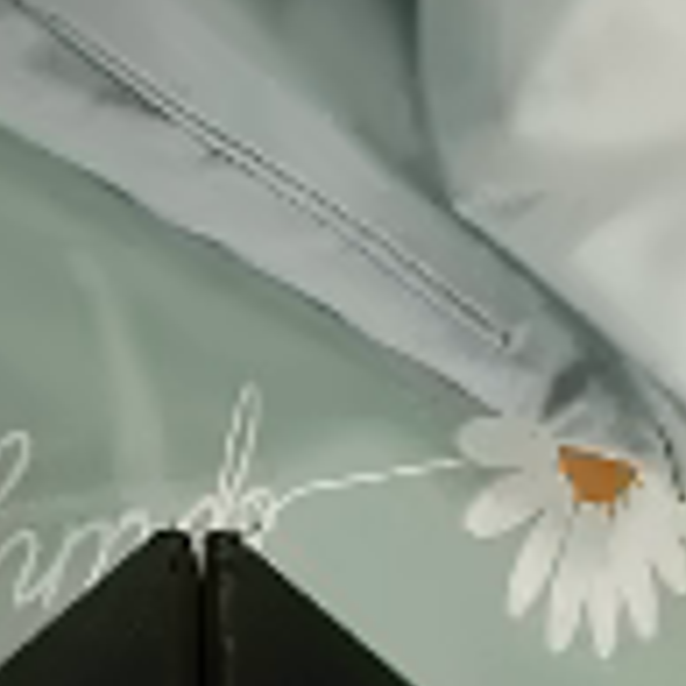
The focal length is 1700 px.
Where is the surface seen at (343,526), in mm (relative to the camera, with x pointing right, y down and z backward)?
(0, 45, -417)

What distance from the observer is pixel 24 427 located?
0.353 metres

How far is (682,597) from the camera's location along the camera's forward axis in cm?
51.3

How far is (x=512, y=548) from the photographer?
46.0cm

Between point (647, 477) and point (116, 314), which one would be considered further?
point (647, 477)

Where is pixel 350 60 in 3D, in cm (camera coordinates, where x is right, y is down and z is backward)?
(0.2, -6.6, -39.8)

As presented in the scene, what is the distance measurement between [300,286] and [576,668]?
14.7 cm

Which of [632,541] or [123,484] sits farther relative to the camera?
[632,541]

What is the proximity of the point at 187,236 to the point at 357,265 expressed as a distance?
0.048m

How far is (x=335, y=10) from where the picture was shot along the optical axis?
1.296 feet

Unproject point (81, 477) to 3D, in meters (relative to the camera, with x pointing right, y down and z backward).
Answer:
(-0.056, 0.029, -0.363)

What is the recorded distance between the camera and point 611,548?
0.490 meters

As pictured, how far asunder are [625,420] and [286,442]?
102 mm

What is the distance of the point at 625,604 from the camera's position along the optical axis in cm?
49.4

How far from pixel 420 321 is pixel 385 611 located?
0.073 metres

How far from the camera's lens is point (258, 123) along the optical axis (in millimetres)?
385

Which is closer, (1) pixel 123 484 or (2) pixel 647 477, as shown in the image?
(1) pixel 123 484

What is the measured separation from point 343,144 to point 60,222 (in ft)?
0.246

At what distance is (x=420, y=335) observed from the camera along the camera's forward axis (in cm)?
42.7

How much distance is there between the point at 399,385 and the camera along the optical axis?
1.416ft

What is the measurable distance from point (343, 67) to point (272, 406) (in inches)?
3.20
